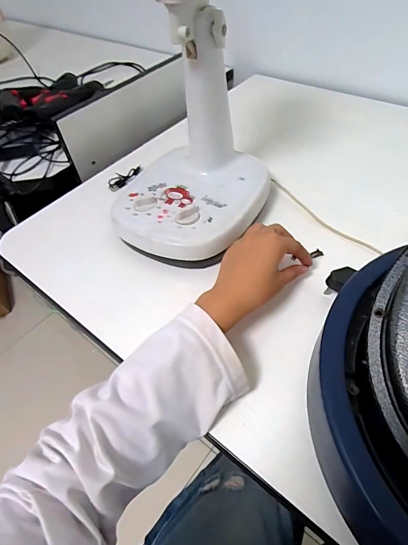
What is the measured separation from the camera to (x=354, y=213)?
64.2 cm

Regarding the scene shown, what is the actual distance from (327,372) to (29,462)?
0.229 m

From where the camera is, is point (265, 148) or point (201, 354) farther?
point (265, 148)

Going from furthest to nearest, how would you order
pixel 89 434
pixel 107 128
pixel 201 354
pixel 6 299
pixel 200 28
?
pixel 6 299 > pixel 107 128 > pixel 200 28 > pixel 201 354 > pixel 89 434

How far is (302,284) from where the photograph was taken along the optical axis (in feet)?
1.341

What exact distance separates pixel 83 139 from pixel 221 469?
1.945ft

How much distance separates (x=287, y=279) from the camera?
0.368 metres

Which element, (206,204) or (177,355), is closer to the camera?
(177,355)

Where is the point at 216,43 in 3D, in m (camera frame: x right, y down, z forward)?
(0.014, -0.250, 0.369)

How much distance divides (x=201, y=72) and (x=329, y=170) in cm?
34.8

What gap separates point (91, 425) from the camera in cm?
26.5

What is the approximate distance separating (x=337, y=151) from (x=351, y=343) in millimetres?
475

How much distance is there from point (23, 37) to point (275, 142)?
916 millimetres

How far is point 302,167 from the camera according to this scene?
635 millimetres

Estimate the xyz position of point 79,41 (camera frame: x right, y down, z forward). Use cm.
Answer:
(-37.4, -69.2, 101.6)

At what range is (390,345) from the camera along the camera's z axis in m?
0.264

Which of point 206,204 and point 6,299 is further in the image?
point 6,299

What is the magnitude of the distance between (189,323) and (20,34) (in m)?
1.167

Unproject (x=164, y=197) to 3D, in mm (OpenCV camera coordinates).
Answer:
(-52, -100, 453)

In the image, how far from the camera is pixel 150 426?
0.907ft

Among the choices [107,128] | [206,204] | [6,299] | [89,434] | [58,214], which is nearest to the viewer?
[89,434]

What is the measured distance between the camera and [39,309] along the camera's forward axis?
126.9 cm

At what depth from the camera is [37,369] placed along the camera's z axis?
50.57 inches
